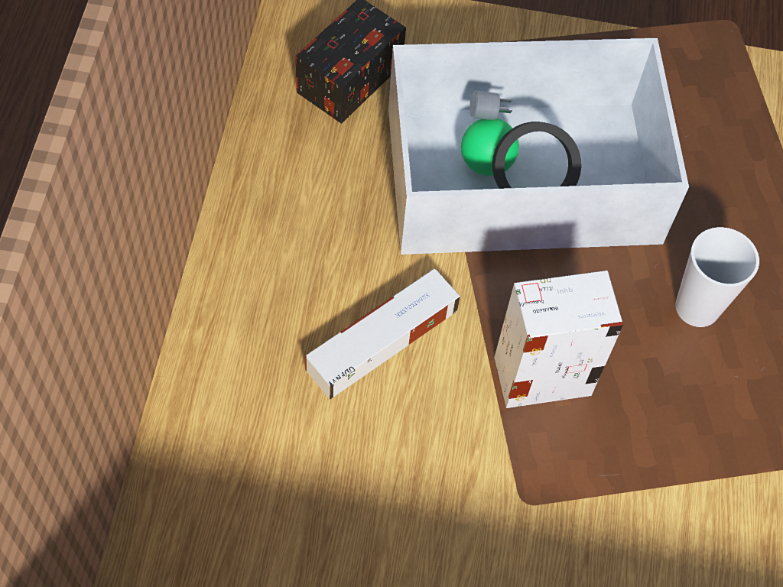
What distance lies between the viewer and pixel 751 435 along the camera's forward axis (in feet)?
4.51

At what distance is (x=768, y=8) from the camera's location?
2.61 metres

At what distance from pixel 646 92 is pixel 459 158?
229mm

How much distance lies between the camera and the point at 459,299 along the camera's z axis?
1.44 m

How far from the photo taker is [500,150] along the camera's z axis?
1434 millimetres

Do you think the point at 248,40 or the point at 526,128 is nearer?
the point at 526,128

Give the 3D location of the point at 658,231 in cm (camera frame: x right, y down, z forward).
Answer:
(29.9, -7.0, 145.4)

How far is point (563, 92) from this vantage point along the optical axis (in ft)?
5.04

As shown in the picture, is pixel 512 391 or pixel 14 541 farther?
pixel 512 391

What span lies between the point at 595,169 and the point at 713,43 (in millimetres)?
254

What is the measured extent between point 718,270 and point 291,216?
478 mm

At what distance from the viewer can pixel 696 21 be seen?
258.7 cm

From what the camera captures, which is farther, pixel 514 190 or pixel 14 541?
pixel 514 190

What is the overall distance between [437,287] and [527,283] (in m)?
0.17

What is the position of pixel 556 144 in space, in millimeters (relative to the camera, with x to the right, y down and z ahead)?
(195, -176, 1536)

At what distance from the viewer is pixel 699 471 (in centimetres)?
135.2

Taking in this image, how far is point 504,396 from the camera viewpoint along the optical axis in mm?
1377
